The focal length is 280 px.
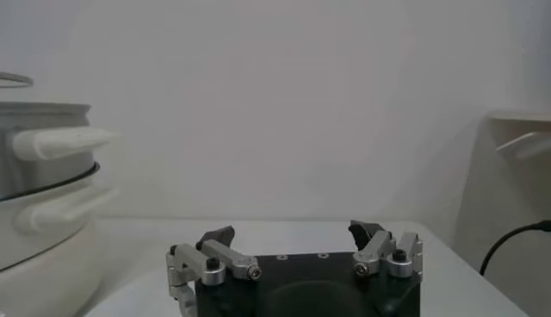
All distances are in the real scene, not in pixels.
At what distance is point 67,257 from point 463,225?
59.0 cm

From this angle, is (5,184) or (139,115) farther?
(139,115)

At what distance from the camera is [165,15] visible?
0.477 meters

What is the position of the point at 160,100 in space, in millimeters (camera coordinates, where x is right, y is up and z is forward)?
(-212, 115, 510)

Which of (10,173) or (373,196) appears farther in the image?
(373,196)

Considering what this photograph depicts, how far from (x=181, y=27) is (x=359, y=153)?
375 mm

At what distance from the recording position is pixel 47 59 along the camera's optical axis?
51.4 cm

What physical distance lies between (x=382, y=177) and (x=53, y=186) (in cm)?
46.4

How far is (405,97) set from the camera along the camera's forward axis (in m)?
0.471

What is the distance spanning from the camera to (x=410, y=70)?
459 mm

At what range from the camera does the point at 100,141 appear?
0.267 metres

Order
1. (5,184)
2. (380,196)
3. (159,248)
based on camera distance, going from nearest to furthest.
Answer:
1. (5,184)
2. (159,248)
3. (380,196)

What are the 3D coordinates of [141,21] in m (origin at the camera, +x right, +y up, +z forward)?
(-0.234, 0.245, 0.483)

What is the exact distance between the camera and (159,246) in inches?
17.77

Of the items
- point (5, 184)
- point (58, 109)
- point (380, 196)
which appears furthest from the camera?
point (380, 196)

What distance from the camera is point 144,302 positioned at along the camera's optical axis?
11.89 inches

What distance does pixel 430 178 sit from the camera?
49.8 centimetres

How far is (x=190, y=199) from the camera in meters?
0.554

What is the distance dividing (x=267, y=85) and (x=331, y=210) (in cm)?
25.4

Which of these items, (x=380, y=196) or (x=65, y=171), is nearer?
(x=65, y=171)

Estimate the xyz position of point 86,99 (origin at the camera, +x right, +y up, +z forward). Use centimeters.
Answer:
(-35.5, 11.9, 52.1)

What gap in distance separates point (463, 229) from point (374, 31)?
1.252ft

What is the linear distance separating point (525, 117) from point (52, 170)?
57.1 cm
